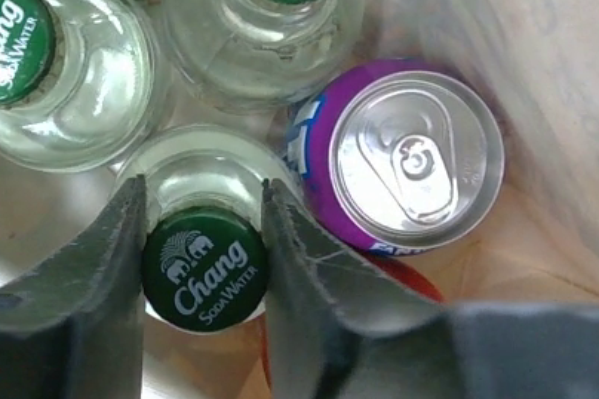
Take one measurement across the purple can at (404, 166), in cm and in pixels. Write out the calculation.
Physical span ≈ 6.0 cm
Edges: (355, 69), (443, 244)
Span in pixels = sqrt((443 - 355)^2 + (244 - 69)^2) = 196 px
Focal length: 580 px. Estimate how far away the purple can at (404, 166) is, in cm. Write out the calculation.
Depth = focal length * physical span / span in pixels = 580 * 6.0 / 196 = 17.8 cm
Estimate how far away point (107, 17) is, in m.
0.17
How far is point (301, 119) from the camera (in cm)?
19.4
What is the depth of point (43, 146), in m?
0.17
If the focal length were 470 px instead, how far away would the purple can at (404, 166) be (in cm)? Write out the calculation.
Depth = focal length * physical span / span in pixels = 470 * 6.0 / 196 = 14.4 cm
